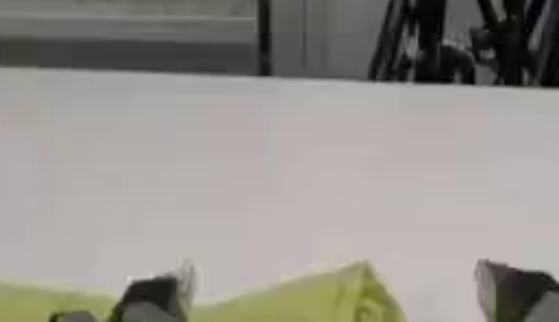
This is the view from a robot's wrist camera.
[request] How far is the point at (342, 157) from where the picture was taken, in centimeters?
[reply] 50.7 cm
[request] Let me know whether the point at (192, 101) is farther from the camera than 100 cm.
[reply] no
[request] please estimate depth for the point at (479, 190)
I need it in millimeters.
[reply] 457 mm
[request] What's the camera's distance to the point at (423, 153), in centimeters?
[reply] 51.3 cm
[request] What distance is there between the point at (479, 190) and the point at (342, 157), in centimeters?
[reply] 10.0 cm
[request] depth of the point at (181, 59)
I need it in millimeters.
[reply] 1494 mm
